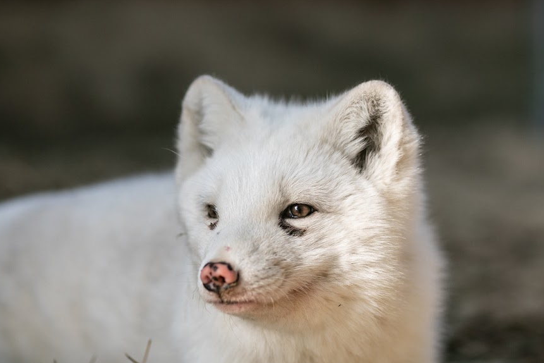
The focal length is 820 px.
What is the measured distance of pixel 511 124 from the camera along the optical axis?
349 inches

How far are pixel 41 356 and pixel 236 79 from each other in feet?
15.1

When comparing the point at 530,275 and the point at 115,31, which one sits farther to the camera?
the point at 115,31

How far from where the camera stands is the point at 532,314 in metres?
4.24

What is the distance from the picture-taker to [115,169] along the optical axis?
20.1ft

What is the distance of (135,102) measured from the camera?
7376 mm

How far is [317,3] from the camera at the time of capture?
807 centimetres

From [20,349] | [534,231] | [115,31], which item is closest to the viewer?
[20,349]

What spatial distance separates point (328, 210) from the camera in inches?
96.0

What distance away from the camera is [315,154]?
8.33 ft

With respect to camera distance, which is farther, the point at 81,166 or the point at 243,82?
the point at 243,82

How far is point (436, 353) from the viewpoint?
2.87m

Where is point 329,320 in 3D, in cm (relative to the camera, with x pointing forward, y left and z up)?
(245, -17, -42)

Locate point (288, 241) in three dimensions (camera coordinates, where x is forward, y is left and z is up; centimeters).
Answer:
(234, -5, -17)

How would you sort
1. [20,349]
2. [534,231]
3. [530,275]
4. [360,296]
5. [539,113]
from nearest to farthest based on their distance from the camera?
[360,296]
[20,349]
[530,275]
[534,231]
[539,113]

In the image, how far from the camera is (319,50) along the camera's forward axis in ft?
26.5

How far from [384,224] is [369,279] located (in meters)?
0.17

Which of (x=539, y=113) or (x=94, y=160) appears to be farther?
(x=539, y=113)

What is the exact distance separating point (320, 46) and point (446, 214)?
2767mm

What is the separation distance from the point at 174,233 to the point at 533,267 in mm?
2686

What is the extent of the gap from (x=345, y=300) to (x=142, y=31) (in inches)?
212

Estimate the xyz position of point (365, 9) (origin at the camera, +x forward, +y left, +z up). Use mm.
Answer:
(8294, -940, 1721)

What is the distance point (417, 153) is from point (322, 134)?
0.31m
